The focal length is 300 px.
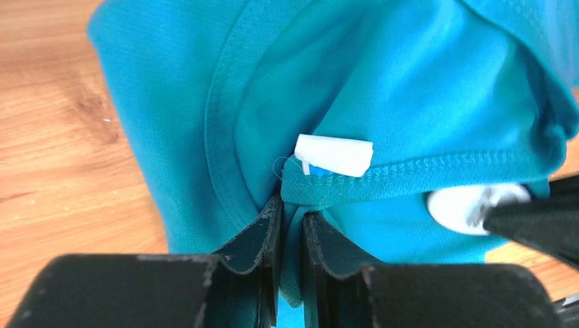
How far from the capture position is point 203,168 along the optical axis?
5.56 inches

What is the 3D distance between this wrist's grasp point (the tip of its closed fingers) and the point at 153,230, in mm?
88

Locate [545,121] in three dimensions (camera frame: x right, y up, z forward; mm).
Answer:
(100, 18, 116)

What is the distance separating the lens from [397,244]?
0.498 feet

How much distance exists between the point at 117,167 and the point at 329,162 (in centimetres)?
11.9

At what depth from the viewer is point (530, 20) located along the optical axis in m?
0.106

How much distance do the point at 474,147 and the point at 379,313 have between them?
10.5 cm

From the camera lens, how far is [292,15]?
123 mm

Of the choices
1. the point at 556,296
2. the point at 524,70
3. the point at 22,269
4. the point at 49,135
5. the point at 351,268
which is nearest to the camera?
the point at 351,268

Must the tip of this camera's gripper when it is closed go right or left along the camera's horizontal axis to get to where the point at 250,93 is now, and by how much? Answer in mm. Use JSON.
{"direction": "left", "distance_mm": 18}

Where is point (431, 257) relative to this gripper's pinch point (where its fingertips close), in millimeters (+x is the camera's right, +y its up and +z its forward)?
(72, -29, 3)

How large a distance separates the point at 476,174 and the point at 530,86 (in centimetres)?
4.1

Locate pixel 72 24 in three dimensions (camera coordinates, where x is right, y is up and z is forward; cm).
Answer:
(-9.7, 6.2, 12.8)

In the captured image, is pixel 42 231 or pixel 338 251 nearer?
pixel 338 251

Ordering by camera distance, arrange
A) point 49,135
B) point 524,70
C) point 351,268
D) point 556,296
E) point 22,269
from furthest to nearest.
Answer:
point 556,296
point 22,269
point 49,135
point 524,70
point 351,268

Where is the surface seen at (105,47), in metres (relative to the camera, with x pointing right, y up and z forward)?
(-0.078, 0.049, 0.120)

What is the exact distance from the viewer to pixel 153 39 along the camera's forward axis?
0.397ft

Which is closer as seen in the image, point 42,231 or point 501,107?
point 501,107

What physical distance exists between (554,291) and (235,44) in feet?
1.347

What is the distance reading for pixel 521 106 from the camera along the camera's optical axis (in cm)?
11.5

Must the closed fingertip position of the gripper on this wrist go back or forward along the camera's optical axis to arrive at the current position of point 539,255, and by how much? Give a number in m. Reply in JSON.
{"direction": "forward", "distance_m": 0.138}

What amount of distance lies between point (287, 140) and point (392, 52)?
5.2 centimetres

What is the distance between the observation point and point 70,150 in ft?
0.479

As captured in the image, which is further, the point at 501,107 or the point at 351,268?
the point at 501,107

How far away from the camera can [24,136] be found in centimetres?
13.9

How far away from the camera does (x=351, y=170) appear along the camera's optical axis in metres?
0.100
